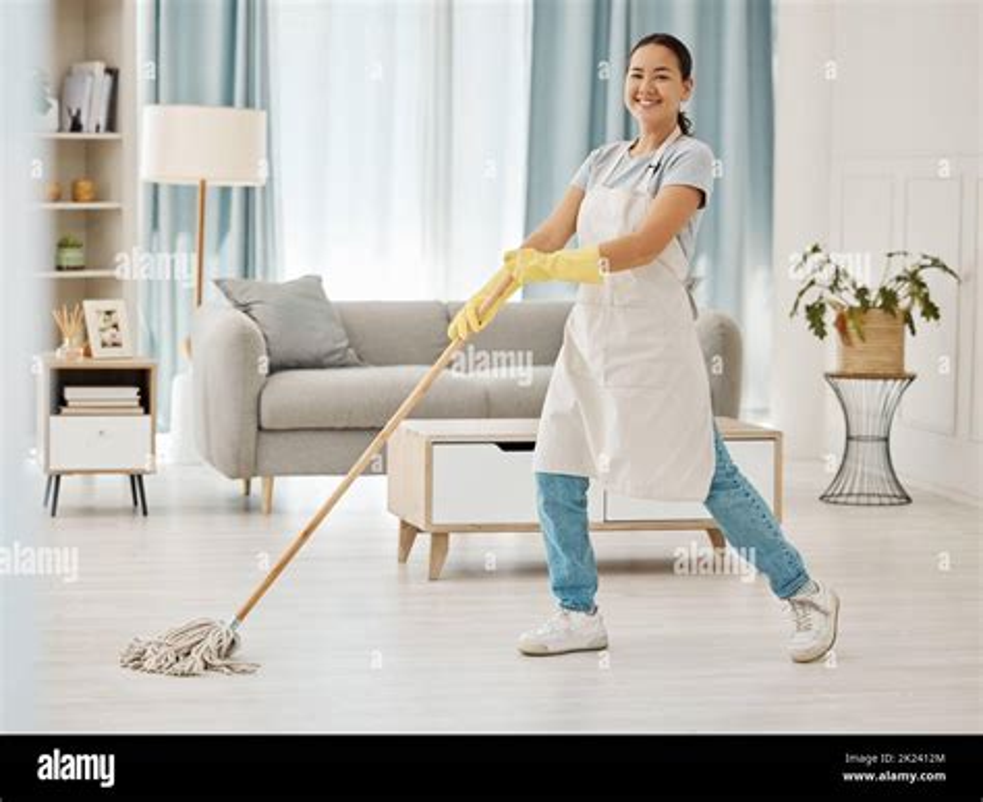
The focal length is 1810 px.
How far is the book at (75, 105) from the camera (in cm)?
698.4
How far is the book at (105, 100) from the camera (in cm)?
700.4
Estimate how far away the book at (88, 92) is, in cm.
697.3
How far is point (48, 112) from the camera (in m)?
6.938
